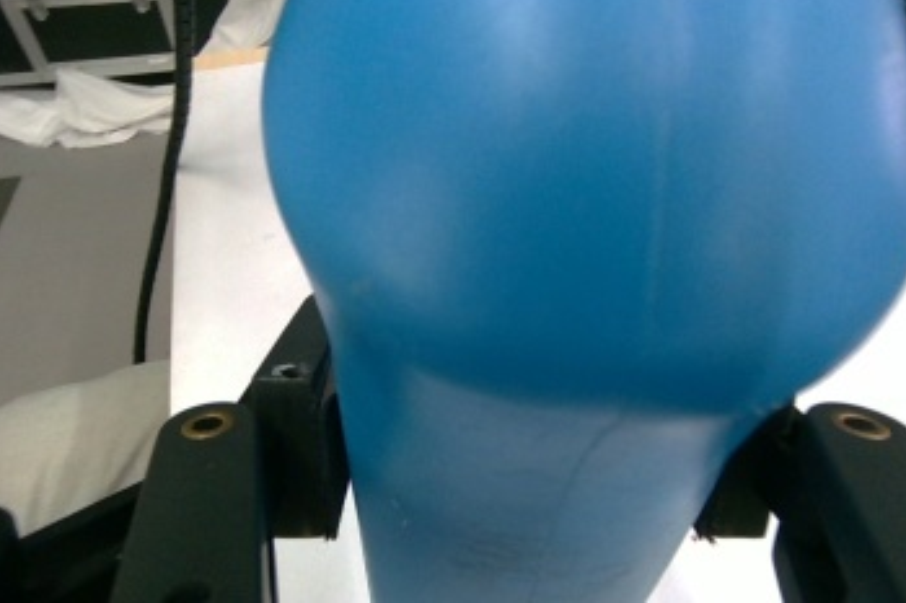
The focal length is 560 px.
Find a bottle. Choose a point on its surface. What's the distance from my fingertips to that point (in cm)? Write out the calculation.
Where the fingertips would meet: pixel (488, 324), depth ≈ 11.2 cm
Bottle: pixel (596, 241), depth ≈ 4.2 cm
Ahead = object depth − fingertip depth = 4.2 − 11.2 = -7.0 cm
Right of the fingertips ≈ 0.3 cm
Down from the fingertips ≈ -1.0 cm
Distance = √(ahead² + right² + down²) = √((-7.0)² + 0.3² + (-1.0)²) = 7.1 cm
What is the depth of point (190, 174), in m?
0.43
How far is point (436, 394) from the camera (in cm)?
5.0
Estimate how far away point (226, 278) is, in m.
0.35
